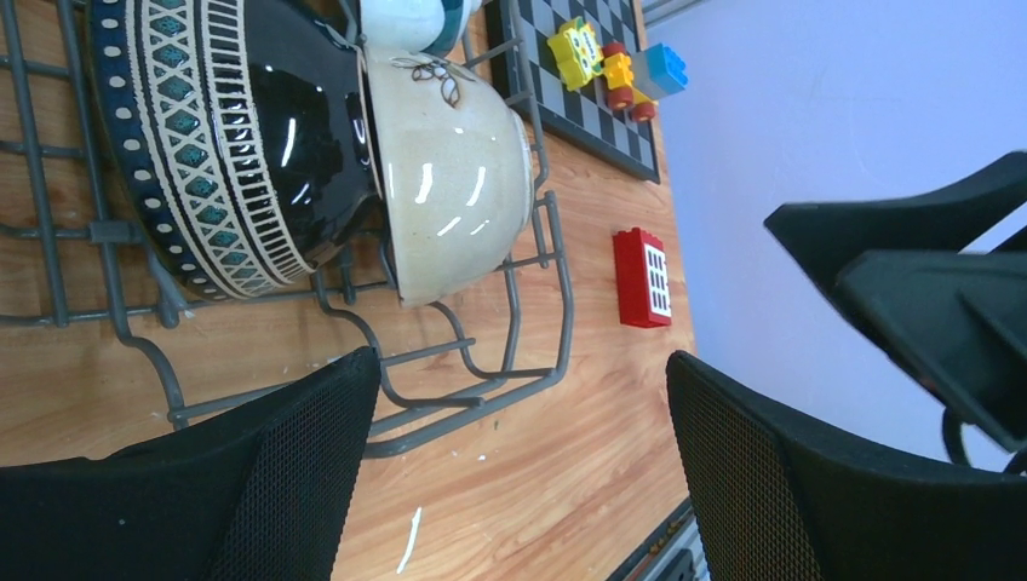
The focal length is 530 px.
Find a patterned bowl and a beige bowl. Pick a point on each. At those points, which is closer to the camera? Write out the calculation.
Patterned bowl: at (229, 75), depth ~ 13.2 cm
Beige bowl: at (454, 150), depth ~ 19.6 cm
Compare the depths: 13.2 < 19.6
Answer: patterned bowl
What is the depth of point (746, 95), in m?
0.743
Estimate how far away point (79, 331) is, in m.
0.178
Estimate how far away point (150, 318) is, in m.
0.196
